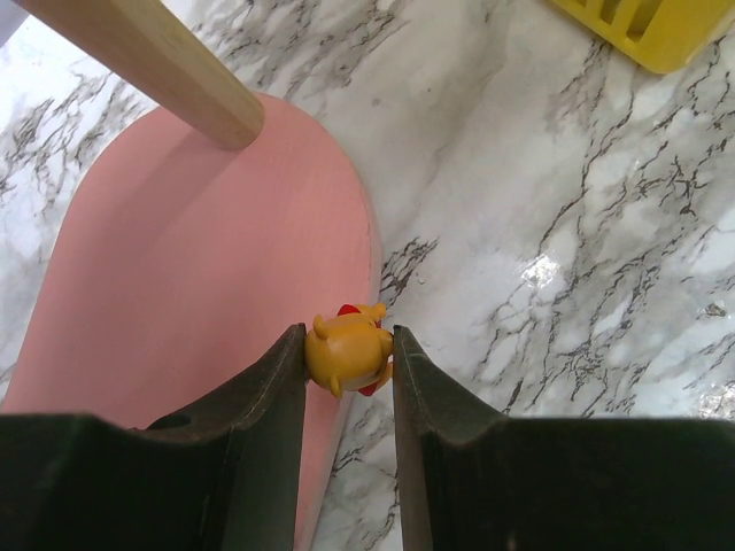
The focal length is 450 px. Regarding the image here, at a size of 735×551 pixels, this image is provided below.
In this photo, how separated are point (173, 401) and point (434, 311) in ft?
0.422

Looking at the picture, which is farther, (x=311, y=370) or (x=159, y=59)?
(x=159, y=59)

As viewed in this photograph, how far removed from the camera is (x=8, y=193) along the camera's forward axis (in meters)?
0.300

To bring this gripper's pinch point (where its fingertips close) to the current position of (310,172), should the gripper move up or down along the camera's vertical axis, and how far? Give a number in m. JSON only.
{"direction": "up", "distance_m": 0.068}

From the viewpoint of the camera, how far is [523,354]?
7.78 inches

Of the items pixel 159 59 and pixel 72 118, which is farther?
pixel 72 118

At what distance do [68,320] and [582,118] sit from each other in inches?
10.76

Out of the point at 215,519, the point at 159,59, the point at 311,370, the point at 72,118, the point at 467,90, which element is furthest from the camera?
the point at 72,118

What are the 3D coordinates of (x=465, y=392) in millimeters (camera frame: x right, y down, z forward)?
(19, 22, 91)

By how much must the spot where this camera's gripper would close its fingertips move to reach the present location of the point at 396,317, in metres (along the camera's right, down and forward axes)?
(0.019, -0.001, 0.066)

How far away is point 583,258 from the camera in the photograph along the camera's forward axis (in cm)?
19.6

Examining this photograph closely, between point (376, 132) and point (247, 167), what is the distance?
6.8 cm

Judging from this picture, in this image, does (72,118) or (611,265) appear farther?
(72,118)

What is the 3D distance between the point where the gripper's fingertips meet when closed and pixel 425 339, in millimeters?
69

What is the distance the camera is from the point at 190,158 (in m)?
0.225

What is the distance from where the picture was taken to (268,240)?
0.207 metres

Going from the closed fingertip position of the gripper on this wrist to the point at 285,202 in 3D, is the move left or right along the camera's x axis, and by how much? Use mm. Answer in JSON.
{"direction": "left", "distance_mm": 33}

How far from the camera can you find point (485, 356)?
0.662ft

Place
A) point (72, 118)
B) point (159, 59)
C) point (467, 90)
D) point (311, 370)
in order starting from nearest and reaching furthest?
point (311, 370)
point (159, 59)
point (467, 90)
point (72, 118)

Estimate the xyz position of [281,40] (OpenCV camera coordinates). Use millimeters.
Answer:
(-51, -138, 256)

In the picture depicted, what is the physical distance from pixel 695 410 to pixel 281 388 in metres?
0.172

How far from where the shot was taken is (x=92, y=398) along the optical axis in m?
0.221

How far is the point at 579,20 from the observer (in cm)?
20.2

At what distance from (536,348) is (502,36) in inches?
6.01

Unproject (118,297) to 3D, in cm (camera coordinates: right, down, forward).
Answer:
(-12.7, 0.9, 22.6)

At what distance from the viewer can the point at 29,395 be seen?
0.232m

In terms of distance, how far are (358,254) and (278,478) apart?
0.383 feet
